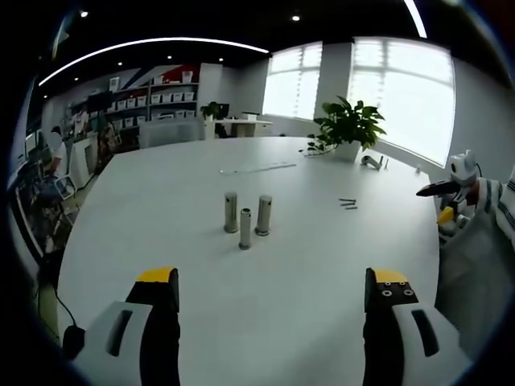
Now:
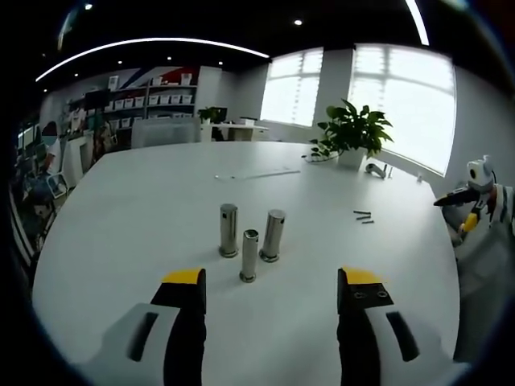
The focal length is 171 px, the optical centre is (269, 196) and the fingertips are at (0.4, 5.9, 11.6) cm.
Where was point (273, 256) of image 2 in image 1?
[265, 231]
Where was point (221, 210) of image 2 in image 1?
[225, 196]
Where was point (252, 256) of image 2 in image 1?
[247, 227]
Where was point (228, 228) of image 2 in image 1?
[230, 210]
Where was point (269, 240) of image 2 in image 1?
[260, 219]
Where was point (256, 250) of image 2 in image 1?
[249, 224]
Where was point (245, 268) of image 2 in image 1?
[242, 239]
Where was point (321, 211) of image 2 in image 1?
[311, 199]
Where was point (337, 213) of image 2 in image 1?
[327, 201]
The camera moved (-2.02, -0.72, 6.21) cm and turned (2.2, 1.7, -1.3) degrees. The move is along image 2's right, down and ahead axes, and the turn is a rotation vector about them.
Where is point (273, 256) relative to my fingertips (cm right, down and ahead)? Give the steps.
In image 1: (265, 231)
Lens distortion: too large to triangulate
Depth by eye: about 19.9 cm
Right of the camera: about 0.6 cm
Down from the camera: about 7.3 cm
Offset = (right, down, depth) - fingertips = (0.6, 7.3, 19.9) - (0.4, 5.9, 11.6) = (0.2, 1.4, 8.3) cm
Between the fingers? no
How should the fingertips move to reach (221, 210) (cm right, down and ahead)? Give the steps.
In image 1: (225, 196)
Lens distortion: small
With the camera's turn undone = (225, 196) rotated by (-2.2, -1.7, 1.3) degrees = (219, 202)
Parallax in y = 202 - 210 = -8 px, too small to triangulate
Depth by eye: about 17.2 cm
Right of the camera = (x - centre x) * depth / focal length = (221 - 269) * 17.2 / 171 = -4.8 cm
Down from the camera = (y - centre y) * depth / focal length = (210 - 196) * 17.2 / 171 = 1.4 cm
Offset = (right, down, depth) - fingertips = (-4.8, 1.4, 17.2) - (0.4, 5.9, 11.6) = (-5.2, -4.5, 5.6) cm
Between the fingers? no
